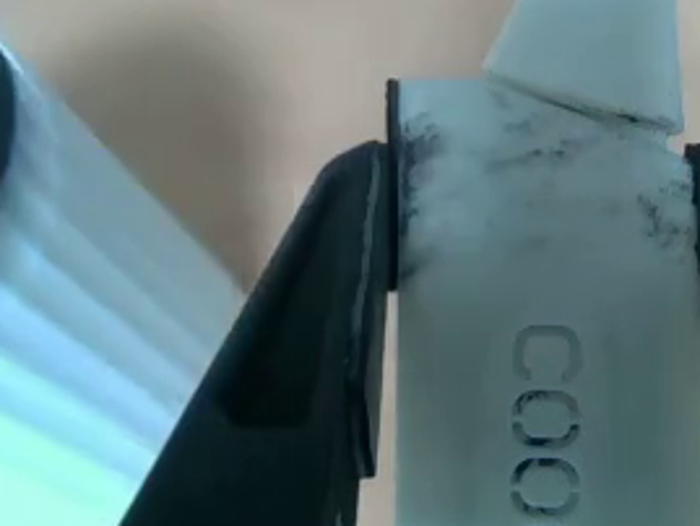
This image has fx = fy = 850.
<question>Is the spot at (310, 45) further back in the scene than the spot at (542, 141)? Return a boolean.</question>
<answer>true</answer>
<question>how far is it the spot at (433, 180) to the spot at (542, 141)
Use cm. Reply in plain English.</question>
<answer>Taking depth into account, the spot at (433, 180) and the spot at (542, 141) are 1.7 cm apart.</answer>
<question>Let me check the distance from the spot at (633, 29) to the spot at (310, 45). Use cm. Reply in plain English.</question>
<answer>As the crow flies, the spot at (633, 29) to the spot at (310, 45) is 43.7 cm.</answer>
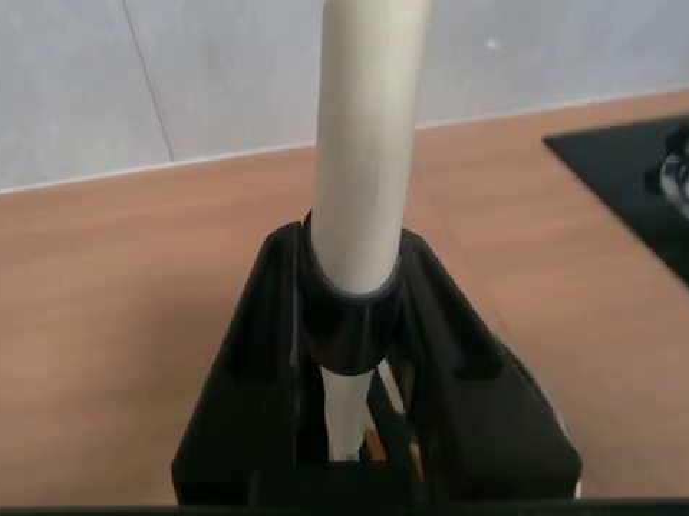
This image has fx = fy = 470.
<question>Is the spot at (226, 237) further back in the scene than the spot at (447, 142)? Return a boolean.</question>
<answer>false</answer>
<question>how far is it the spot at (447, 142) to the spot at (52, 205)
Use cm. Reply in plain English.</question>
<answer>Taking depth into account, the spot at (447, 142) and the spot at (52, 205) are 52.7 cm apart.</answer>
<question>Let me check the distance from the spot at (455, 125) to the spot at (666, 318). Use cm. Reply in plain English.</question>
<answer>As the crow flies, the spot at (455, 125) to the spot at (666, 318) is 36.7 cm.</answer>
